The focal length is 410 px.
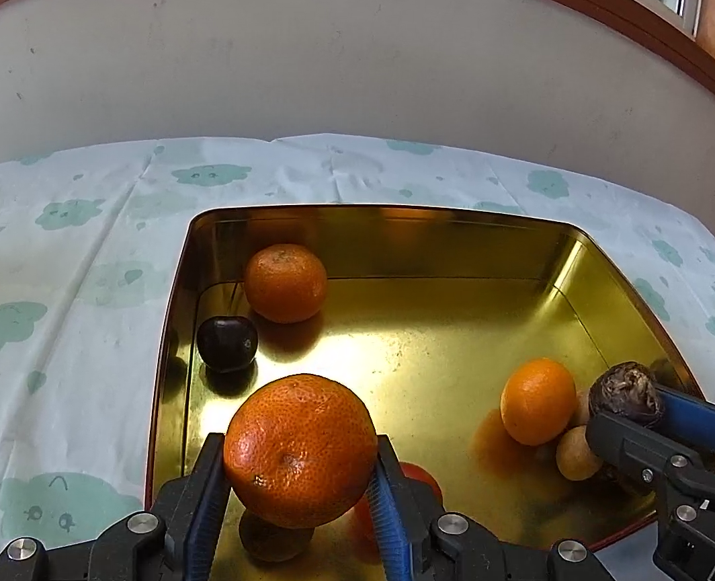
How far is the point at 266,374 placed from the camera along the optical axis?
183mm

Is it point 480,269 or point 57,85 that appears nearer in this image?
point 480,269

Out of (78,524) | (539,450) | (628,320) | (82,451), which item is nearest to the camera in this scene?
(78,524)

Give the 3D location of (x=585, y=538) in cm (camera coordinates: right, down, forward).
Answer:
(10.7, 10.4, 13.9)

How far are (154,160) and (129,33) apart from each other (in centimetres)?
23.4

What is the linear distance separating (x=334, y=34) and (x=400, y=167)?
0.728ft

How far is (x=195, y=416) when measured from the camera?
160 millimetres

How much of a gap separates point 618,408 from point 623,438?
15mm

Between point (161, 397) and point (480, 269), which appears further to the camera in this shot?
point (480, 269)

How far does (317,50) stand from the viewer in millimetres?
453

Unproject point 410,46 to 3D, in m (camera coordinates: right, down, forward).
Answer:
(0.078, -0.312, 0.461)

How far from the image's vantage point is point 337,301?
22.6cm

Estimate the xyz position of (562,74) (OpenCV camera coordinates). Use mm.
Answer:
(307, -318, 491)

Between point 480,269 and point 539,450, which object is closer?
point 539,450

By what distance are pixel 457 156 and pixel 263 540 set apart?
0.394 m

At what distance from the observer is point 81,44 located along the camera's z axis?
0.382 meters

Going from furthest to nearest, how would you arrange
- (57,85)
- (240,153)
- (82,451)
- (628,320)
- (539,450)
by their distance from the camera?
(57,85), (240,153), (628,320), (539,450), (82,451)

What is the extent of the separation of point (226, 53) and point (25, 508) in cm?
50.8

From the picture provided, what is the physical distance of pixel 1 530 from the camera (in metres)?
0.097

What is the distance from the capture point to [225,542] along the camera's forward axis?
122mm

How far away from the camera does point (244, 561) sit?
0.119 meters

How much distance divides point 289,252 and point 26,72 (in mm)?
540

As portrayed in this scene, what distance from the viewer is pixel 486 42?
0.461m
